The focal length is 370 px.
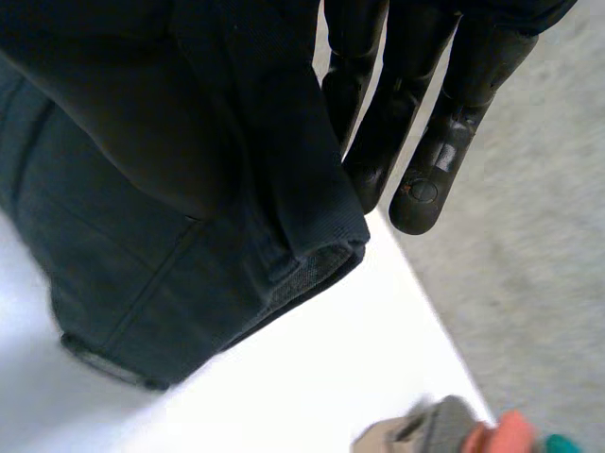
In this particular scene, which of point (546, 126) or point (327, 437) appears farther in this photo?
point (546, 126)

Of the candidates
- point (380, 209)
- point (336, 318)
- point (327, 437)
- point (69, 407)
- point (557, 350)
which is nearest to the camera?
point (69, 407)

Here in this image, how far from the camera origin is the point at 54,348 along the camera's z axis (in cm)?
26.1

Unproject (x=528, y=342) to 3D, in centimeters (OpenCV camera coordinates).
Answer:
(40.1, 20.8, 64.4)

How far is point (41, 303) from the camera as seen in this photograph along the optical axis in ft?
0.877

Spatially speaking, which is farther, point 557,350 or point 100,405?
point 557,350

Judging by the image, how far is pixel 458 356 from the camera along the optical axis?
0.713 metres

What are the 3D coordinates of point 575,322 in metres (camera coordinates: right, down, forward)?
(0.452, 0.162, 0.604)

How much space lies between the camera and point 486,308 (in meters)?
0.677

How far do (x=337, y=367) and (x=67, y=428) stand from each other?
1.026ft

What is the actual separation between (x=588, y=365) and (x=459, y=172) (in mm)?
379

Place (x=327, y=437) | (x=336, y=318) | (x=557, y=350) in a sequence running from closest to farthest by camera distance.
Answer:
(x=327, y=437) → (x=336, y=318) → (x=557, y=350)

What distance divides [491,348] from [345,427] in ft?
1.266

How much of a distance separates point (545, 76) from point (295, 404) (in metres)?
0.618

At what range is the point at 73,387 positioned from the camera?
0.258 m

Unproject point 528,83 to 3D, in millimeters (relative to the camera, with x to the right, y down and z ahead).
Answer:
(376, -230, 605)

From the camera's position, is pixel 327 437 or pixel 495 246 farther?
pixel 495 246

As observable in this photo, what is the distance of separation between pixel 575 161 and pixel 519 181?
0.267 feet

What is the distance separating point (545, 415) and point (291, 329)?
522 millimetres

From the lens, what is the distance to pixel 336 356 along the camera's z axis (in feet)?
1.594

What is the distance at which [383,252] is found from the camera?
76.7 centimetres

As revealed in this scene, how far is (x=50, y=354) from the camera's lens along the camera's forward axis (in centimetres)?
25.7

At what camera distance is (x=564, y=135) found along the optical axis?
1.923 ft
